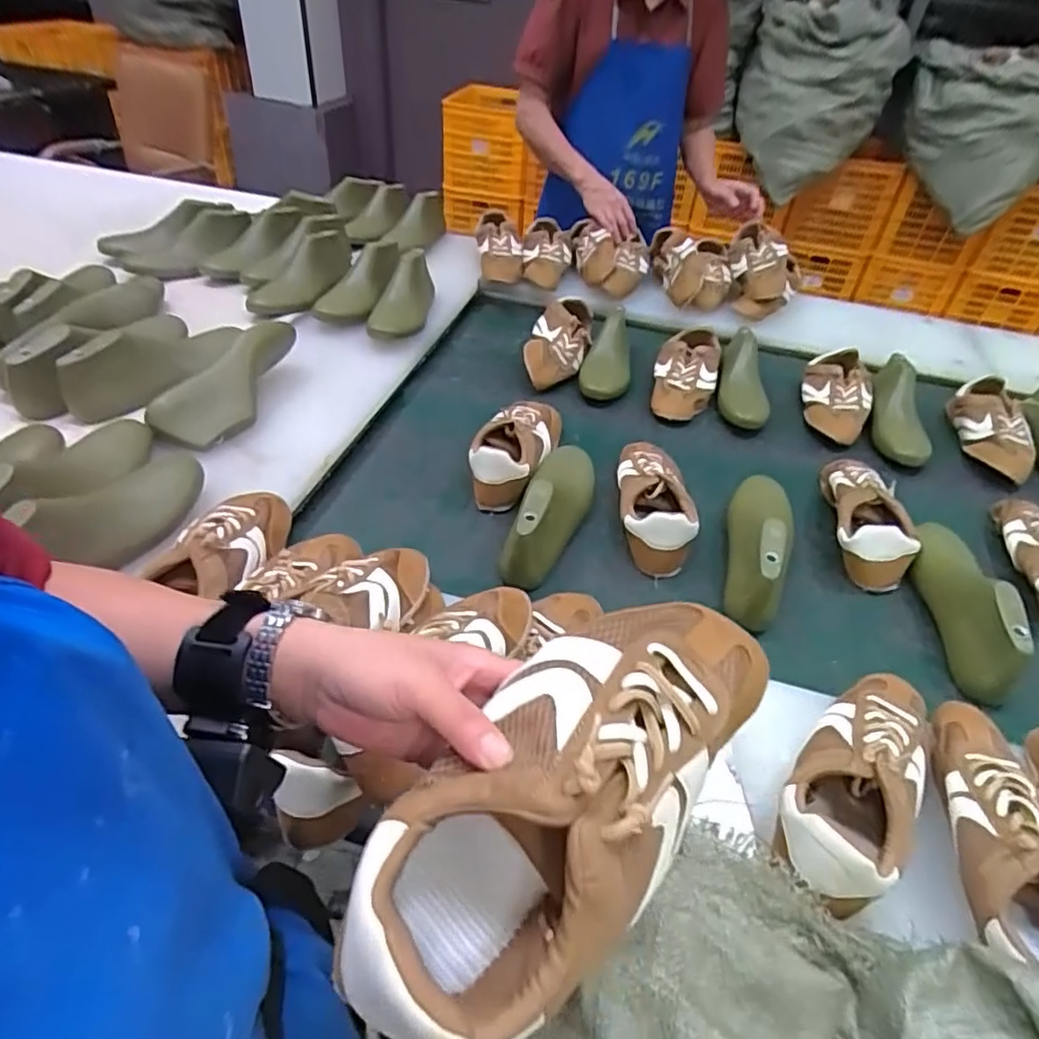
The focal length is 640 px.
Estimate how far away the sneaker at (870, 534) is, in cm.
88.1
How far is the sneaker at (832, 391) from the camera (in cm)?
112.5
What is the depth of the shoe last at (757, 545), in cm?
81.4
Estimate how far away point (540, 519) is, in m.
0.789
